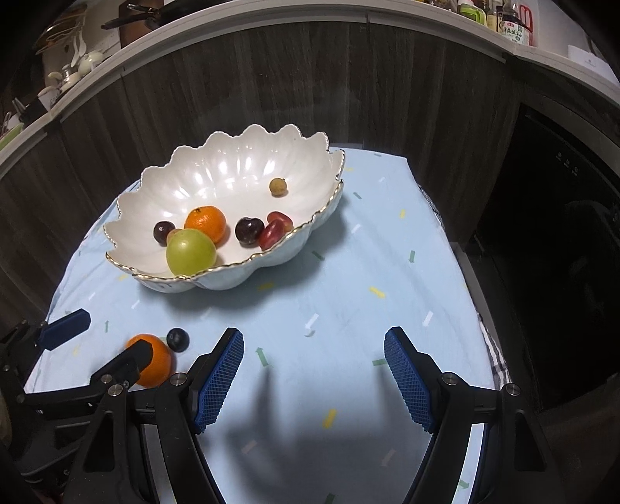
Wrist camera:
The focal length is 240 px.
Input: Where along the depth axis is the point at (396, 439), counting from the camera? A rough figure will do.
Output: 12 cm.
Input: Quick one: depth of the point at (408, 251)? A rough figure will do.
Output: 23 cm.
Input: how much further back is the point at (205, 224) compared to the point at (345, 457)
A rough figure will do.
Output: 10 cm.
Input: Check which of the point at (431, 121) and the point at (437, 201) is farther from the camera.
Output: The point at (437, 201).
